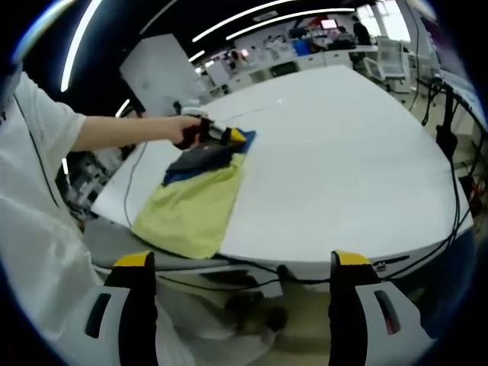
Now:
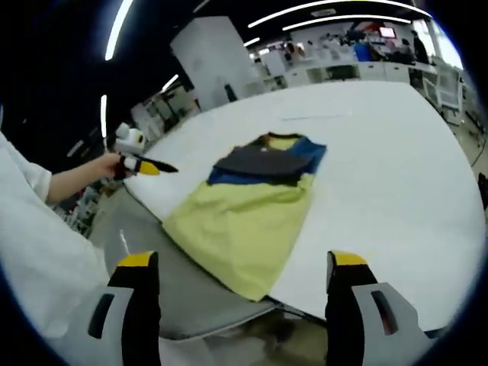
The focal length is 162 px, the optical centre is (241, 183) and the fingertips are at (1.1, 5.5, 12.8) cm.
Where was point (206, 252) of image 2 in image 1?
[166, 236]
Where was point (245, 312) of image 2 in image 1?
[199, 265]
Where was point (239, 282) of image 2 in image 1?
[194, 249]
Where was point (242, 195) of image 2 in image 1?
[189, 185]
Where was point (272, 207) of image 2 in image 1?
[213, 187]
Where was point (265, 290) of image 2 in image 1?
[215, 248]
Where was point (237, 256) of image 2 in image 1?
[190, 230]
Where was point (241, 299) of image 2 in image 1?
[197, 260]
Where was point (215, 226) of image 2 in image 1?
[171, 214]
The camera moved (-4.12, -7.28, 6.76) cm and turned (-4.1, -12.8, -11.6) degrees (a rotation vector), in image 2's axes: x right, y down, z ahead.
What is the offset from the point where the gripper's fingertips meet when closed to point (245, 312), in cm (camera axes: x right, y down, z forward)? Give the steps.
Match in image 1: (199, 265)
Lens distortion: too large to triangulate
Depth: about 16.4 cm
Right of the camera: about 0.5 cm
Down from the camera: about 17.0 cm
From the fingertips = (right, down, depth) - fingertips = (0.5, 17.0, 16.4) - (1.1, 5.5, 12.8) = (-0.6, 11.5, 3.6) cm
Between the fingers? no
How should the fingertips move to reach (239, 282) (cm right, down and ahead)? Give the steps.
Match in image 1: (194, 249)
Lens distortion: too large to triangulate
Depth: about 22.4 cm
Right of the camera: about -0.3 cm
Down from the camera: about 15.8 cm
From the fingertips = (right, down, depth) - fingertips = (-0.3, 15.8, 22.4) - (1.1, 5.5, 12.8) = (-1.4, 10.3, 9.6) cm
Between the fingers? no
